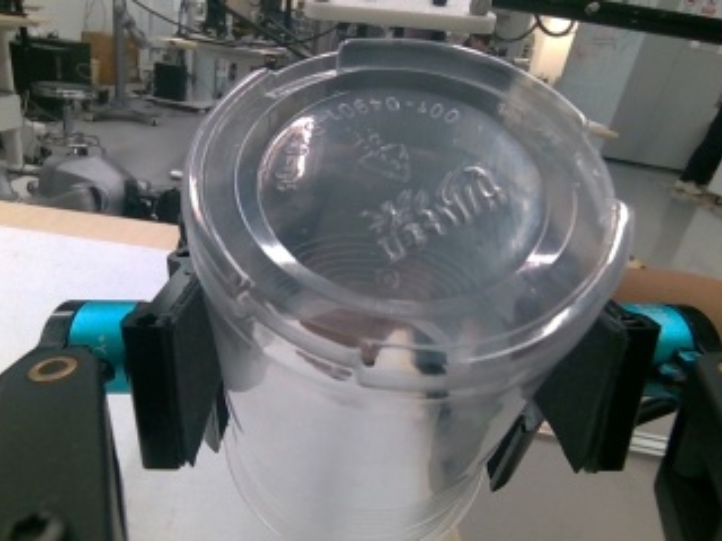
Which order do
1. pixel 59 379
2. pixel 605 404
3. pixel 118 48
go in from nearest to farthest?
pixel 59 379, pixel 605 404, pixel 118 48

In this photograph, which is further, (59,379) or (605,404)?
(605,404)

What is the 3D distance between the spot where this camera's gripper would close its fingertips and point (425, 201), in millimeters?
39

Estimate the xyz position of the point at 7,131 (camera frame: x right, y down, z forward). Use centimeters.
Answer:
(-177.1, -69.7, 230.8)

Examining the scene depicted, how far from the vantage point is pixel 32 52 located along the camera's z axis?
3.02m

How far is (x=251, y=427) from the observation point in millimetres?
96

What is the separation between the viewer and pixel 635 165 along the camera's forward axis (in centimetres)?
494.0

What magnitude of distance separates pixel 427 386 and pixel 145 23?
5.08m

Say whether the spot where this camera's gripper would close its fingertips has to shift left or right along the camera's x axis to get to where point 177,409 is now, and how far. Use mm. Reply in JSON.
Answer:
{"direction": "left", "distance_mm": 31}

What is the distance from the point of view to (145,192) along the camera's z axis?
1.97m

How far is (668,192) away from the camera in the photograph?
15.368 feet

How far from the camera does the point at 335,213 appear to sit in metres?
0.08

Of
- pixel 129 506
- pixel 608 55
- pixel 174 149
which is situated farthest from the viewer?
pixel 608 55

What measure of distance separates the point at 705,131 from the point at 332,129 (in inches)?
213.59

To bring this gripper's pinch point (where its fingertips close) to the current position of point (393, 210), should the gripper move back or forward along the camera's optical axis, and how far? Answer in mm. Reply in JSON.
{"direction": "back", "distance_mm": 34}

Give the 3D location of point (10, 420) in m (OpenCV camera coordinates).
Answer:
(-0.042, 0.018, 0.055)

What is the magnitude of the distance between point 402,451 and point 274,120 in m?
0.06

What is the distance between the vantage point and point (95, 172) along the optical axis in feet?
6.05

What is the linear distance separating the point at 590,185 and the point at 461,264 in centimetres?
2.8

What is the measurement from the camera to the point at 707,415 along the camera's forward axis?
0.220 ft

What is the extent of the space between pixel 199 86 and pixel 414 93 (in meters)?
5.33

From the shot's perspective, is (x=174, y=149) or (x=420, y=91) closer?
(x=420, y=91)

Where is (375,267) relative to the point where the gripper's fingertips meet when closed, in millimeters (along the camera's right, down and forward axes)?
(2, -8, -39)

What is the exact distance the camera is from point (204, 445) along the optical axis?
28.7cm

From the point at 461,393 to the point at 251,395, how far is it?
0.123 feet

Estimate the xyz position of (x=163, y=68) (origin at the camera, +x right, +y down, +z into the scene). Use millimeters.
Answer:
(-1898, -1941, 4552)

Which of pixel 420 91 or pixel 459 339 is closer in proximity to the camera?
pixel 459 339
